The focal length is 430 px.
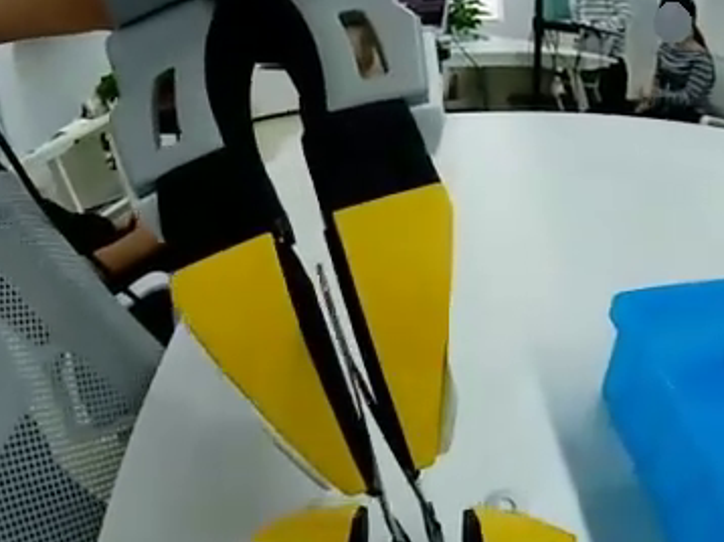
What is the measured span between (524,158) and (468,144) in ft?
0.264

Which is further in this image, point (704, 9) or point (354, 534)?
point (704, 9)

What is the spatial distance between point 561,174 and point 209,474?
0.401m

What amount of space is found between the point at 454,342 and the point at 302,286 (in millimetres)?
157

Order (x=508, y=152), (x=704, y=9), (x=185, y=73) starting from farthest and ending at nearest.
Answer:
(x=704, y=9)
(x=508, y=152)
(x=185, y=73)

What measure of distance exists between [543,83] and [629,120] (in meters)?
1.702

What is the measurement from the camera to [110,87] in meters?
2.944

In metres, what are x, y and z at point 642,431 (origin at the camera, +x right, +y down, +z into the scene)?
(0.107, 0.061, 0.130)

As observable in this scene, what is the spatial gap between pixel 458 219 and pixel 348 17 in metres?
0.253

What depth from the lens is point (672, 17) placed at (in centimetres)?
132.2

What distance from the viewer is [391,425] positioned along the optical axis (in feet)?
0.225

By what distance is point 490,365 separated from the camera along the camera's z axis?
20.0 centimetres

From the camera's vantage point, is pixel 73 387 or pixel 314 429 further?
pixel 73 387

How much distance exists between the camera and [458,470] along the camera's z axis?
15.4 cm

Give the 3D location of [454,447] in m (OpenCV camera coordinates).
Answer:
(0.037, 0.074, 0.164)

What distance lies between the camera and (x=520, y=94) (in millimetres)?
2391

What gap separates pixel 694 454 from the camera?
0.094 m

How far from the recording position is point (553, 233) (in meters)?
0.299

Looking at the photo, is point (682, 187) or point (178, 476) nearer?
point (178, 476)

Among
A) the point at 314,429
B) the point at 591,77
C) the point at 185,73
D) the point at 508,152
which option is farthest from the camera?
the point at 591,77

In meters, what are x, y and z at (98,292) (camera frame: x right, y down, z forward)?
(-0.161, 0.008, 0.223)

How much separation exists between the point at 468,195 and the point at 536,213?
0.068 meters

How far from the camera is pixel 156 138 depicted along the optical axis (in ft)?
0.274
